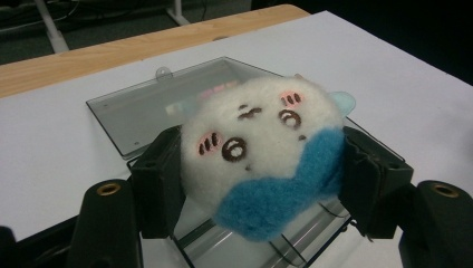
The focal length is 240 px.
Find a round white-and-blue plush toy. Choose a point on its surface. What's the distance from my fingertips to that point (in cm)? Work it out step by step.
Where the fingertips would meet: pixel (257, 150), depth ≈ 11.4 cm
Round white-and-blue plush toy: pixel (263, 136), depth ≈ 6.8 cm
Forward = object depth - fingertip depth = 6.8 - 11.4 = -4.6 cm
Right of the fingertips ≈ -0.2 cm
Down from the fingertips ≈ -0.7 cm
Total distance = √(forward² + right² + down²) = √((-4.6)² + (-0.2)² + (-0.7)²) = 4.7 cm
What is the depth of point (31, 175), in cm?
19.8
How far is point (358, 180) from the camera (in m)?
0.071
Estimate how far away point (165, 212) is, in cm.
7.2
